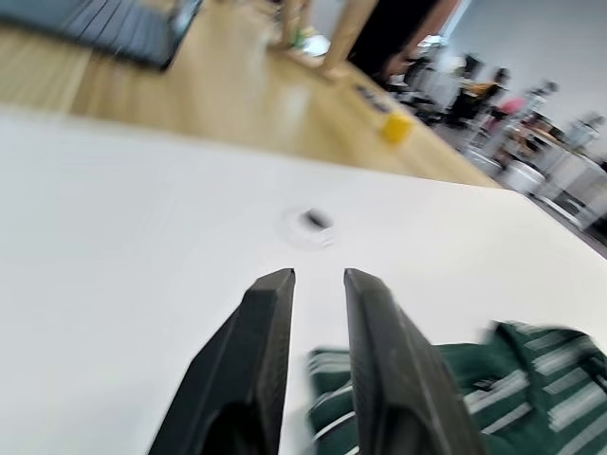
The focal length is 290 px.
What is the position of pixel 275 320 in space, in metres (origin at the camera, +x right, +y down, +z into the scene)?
(-0.008, 0.018, 0.070)

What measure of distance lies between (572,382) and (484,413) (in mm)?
116

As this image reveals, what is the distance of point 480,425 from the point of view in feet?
0.588

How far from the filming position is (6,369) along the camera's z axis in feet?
0.374

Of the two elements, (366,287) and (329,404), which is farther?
(329,404)

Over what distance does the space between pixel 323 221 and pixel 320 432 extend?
0.573ft

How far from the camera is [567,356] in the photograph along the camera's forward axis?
0.255 m

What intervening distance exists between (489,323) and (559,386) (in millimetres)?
65

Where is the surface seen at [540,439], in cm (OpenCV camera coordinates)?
(15.2, 12.7, 18.7)

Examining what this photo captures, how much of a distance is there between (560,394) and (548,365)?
25 mm

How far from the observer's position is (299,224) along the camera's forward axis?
0.251 metres

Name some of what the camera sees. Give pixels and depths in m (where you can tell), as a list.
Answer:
- light wooden floor [191, 105]
- small yellow block [396, 126]: 0.583 m

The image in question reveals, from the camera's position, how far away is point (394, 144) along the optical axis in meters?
0.569

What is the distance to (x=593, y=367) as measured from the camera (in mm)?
255

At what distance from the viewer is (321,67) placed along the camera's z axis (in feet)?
2.314

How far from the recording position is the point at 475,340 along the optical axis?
235 millimetres
